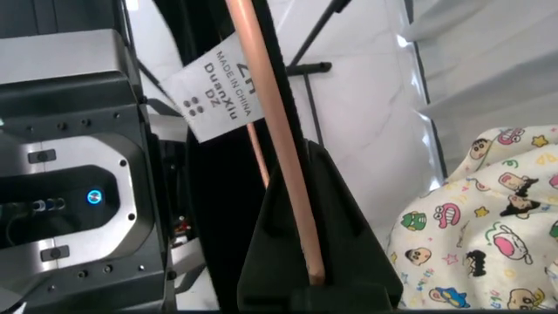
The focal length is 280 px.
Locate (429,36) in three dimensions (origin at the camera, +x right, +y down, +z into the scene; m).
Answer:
(0.733, -0.590, 1.341)

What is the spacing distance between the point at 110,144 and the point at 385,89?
1.311 m

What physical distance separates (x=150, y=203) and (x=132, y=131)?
0.091 meters

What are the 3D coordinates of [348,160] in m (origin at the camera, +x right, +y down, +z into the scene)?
(0.323, 0.010, 1.283)

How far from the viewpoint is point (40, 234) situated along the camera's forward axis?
12.17 inches

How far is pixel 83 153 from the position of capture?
0.318m

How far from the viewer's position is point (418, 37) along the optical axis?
1.372m

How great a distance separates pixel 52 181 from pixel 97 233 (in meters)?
0.079

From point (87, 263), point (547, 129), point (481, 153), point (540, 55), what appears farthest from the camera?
point (540, 55)

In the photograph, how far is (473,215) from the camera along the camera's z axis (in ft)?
1.747

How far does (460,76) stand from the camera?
1259 millimetres

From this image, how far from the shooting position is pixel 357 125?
131.2 centimetres

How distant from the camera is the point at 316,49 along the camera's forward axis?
1.300 metres

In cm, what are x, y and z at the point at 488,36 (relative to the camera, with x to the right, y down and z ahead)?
(86.4, -50.1, 113.3)

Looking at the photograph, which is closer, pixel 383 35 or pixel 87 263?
pixel 87 263

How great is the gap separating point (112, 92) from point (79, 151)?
7.8 cm

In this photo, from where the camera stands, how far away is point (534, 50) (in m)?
0.989

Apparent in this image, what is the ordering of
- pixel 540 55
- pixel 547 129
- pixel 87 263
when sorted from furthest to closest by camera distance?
1. pixel 540 55
2. pixel 547 129
3. pixel 87 263

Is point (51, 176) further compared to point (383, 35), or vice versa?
point (383, 35)

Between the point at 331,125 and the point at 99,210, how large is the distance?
1079mm

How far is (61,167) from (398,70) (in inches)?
57.02

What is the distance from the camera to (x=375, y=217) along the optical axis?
4.196ft

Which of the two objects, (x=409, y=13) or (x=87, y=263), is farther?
(x=409, y=13)
